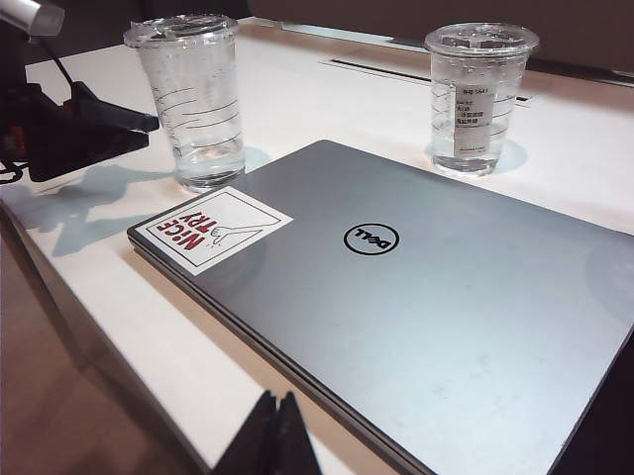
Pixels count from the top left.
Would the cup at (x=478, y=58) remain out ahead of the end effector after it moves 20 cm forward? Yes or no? yes
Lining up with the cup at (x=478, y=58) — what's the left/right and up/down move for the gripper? Correction is 12.8 cm right and 1.3 cm up.
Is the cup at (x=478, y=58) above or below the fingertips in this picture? The cup at (x=478, y=58) appears above the fingertips in the picture.
